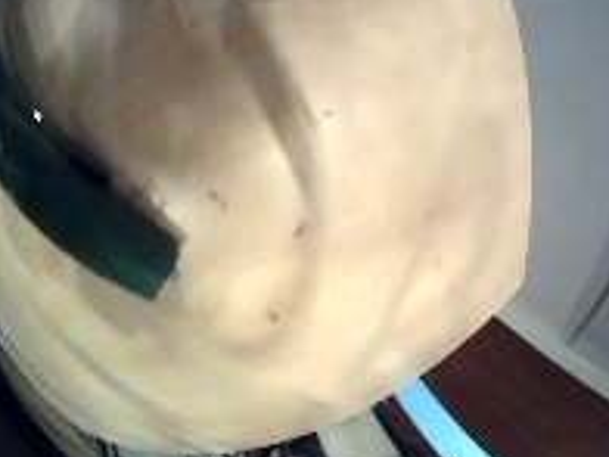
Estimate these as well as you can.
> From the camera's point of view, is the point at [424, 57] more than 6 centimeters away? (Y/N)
Y
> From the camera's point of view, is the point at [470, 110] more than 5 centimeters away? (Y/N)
Y
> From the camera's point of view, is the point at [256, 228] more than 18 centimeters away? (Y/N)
N
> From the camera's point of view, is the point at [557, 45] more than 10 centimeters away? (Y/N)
Y
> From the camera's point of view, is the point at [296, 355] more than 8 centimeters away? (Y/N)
Y
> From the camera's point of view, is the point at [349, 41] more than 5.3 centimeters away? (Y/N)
Y
